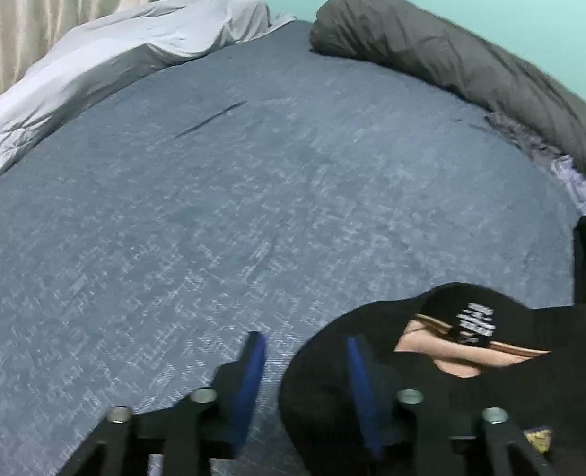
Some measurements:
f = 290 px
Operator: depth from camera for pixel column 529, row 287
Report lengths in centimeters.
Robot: 26.9 centimeters.
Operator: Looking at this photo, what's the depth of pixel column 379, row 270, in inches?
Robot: 10.7 inches.
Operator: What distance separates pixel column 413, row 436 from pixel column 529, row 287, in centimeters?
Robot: 33.7 centimeters.
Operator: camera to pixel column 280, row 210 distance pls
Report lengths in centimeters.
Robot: 31.3 centimeters.
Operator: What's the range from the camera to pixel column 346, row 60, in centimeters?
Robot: 68.2 centimeters.
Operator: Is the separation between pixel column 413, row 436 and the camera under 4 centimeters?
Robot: No.
